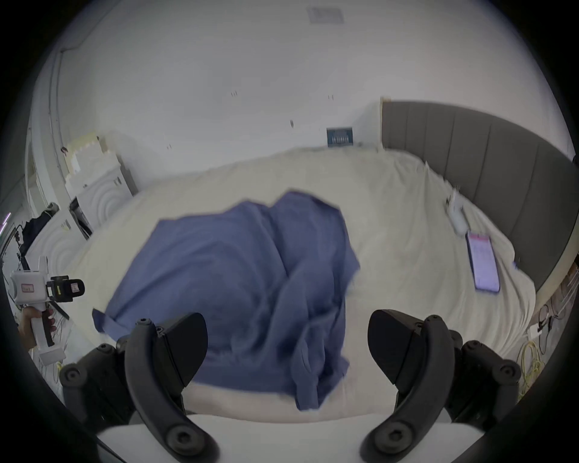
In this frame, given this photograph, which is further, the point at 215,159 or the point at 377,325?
the point at 215,159

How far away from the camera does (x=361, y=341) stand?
0.195 meters

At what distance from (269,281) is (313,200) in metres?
0.240

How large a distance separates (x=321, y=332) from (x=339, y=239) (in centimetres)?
18.8

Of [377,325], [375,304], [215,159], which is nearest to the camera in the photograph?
[377,325]

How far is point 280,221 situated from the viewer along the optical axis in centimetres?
38.2

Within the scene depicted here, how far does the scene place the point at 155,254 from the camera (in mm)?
384

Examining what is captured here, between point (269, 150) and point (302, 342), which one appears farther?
point (269, 150)

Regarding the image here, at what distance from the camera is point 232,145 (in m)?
1.058

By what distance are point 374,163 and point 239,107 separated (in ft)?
2.964

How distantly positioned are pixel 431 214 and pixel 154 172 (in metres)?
1.831

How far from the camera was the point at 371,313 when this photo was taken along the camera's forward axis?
0.222 meters

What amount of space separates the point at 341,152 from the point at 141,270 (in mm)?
968

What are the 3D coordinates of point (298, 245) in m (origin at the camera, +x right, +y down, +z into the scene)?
(0.017, 0.025, 0.324)

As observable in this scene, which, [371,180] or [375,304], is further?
[371,180]

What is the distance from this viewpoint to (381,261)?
11.24 inches

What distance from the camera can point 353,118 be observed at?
0.915 meters

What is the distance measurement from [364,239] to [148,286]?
19.73 inches

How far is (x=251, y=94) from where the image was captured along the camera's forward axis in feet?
2.762

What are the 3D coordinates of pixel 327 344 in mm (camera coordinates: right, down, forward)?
(48, 142, 183)

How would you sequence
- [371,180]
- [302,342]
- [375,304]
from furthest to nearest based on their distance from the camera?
[371,180] > [375,304] > [302,342]

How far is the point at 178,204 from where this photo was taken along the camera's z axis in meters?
0.627

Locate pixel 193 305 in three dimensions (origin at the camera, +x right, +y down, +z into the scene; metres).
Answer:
(-0.174, 0.133, 0.258)
